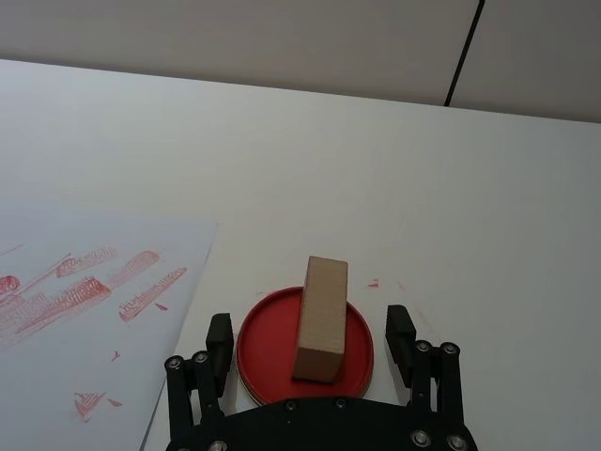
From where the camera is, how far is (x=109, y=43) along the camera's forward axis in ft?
1.173

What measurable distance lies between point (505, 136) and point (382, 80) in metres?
0.119

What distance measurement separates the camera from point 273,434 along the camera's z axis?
10.4 centimetres

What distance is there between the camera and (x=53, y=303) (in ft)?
0.657

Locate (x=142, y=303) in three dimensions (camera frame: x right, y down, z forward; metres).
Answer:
(-0.086, 0.042, 0.201)

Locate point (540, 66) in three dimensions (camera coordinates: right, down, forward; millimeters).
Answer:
(205, -135, 310)

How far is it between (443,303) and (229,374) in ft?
0.397

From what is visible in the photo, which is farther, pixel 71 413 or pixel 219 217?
pixel 219 217

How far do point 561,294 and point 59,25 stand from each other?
468 millimetres

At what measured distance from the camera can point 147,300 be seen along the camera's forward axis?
0.202 metres

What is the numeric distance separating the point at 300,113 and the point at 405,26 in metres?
0.112

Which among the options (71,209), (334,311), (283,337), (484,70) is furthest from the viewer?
(484,70)

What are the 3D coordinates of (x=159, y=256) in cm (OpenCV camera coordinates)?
(-8.5, 1.9, 22.3)

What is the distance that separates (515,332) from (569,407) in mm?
39

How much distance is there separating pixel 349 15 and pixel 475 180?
6.71 inches

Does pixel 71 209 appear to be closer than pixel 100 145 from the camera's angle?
Yes

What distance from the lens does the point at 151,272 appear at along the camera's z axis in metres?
0.215

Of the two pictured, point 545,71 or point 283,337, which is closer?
point 283,337

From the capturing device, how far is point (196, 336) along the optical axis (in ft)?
0.617

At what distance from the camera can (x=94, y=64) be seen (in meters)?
0.376

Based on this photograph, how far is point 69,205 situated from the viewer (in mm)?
249

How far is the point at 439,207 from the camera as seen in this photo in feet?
0.853

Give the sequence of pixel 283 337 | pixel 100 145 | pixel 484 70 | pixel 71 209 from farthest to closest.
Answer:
pixel 484 70 → pixel 100 145 → pixel 71 209 → pixel 283 337
